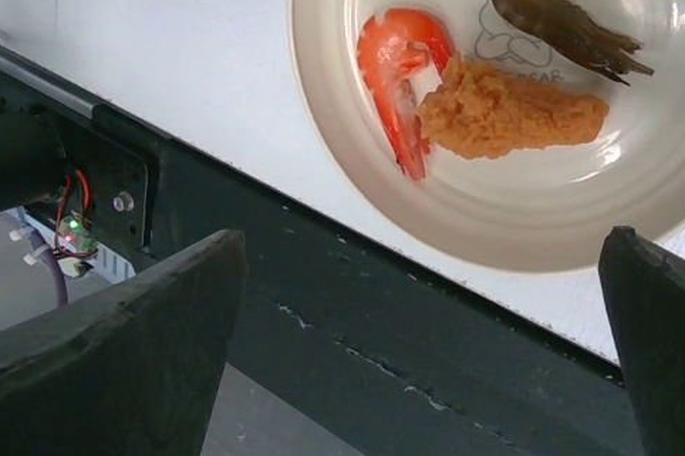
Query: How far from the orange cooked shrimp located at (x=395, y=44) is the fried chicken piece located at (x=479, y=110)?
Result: Around 0.062 meters
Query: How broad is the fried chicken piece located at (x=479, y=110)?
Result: Around 0.033 meters
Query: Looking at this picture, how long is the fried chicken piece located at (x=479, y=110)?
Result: Around 0.063 meters
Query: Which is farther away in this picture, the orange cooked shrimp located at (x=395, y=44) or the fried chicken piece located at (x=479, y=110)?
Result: The orange cooked shrimp
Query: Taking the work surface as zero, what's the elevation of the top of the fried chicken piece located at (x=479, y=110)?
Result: Around 0.042 meters
